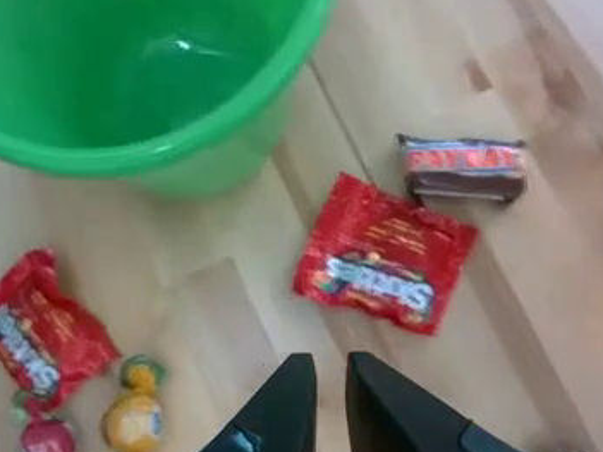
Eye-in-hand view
With respect to the fingertips, the dark brown candy bar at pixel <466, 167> shows up on the right side of the frame.
Taking the green basket at pixel <107, 78> as reference, the dark brown candy bar appears on the right side in the photo.
Vertical direction in the photo, the green basket at pixel <107, 78> to the dark brown candy bar: down.
